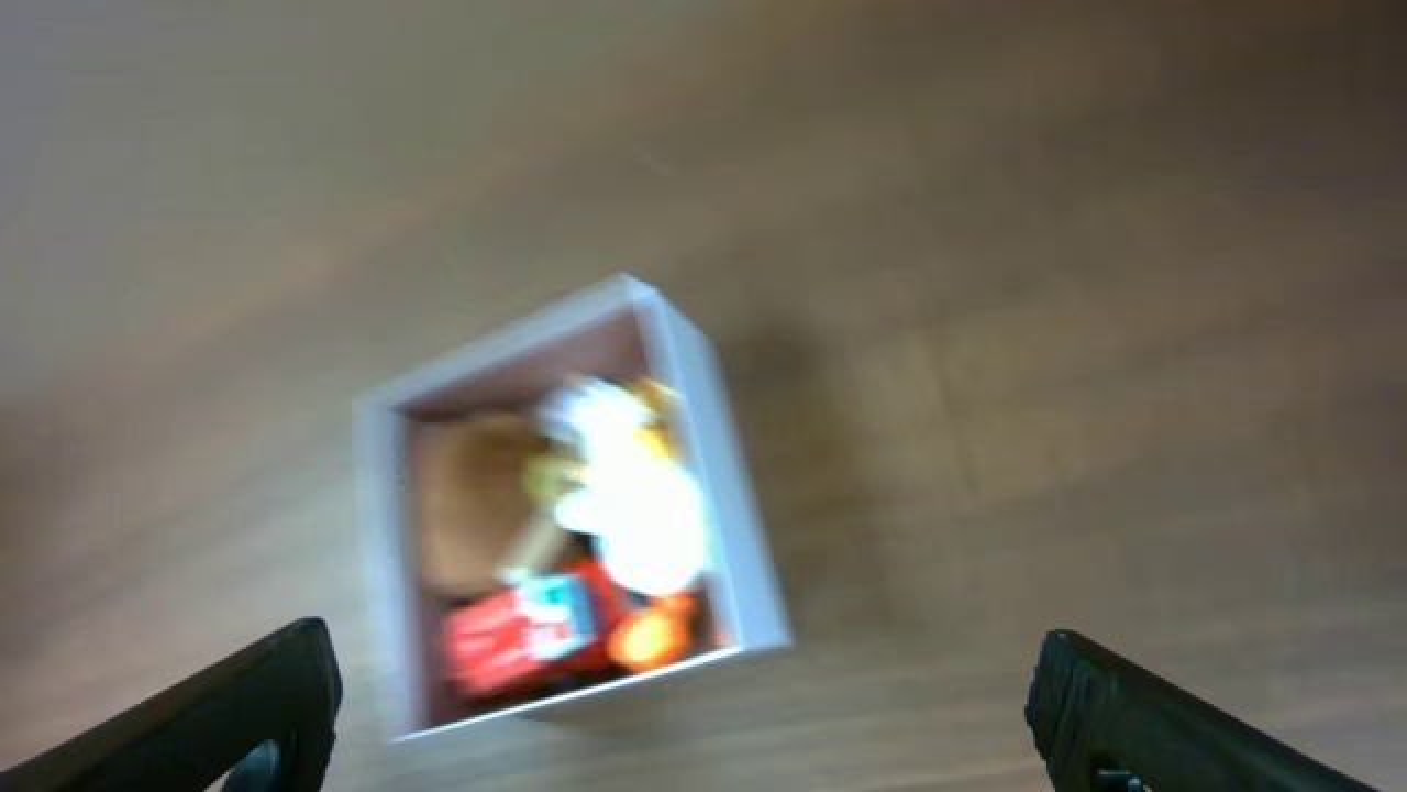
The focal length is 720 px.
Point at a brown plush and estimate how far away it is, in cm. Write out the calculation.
Pixel: (475, 452)
Opposite edges: (481, 416), (481, 592)
Span in the image = 592 - 416 = 176 px
Real span ≈ 10.0 cm
Depth = focal length * real span / span in the image = 720 * 10.0 / 176 = 40.9 cm
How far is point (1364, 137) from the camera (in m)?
0.347
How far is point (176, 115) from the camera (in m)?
0.575
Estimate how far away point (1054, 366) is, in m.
0.372
